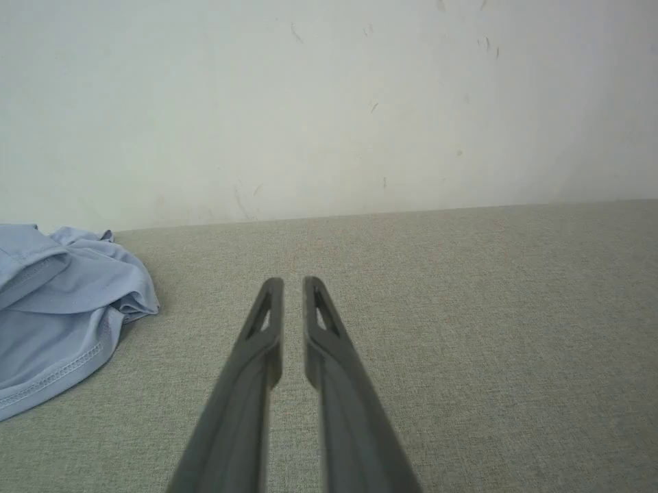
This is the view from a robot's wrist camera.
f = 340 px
What depth would a depth sensor at the camera report for the point at (315,214) in m?
0.637
What depth would a depth sensor at the camera report for the point at (334,200) in m?
0.625
What depth would a depth sensor at the camera report for the point at (318,240) in m?
0.415
What depth would a depth sensor at the camera report for the point at (127,176) in m?
0.557
What depth would a depth sensor at the camera report for the point at (443,102) in m?
0.540
What depth would a depth sensor at the camera report for the point at (526,129) in m?
0.581
Checking: how far is the point at (539,232) from my camera right now in m?
0.431
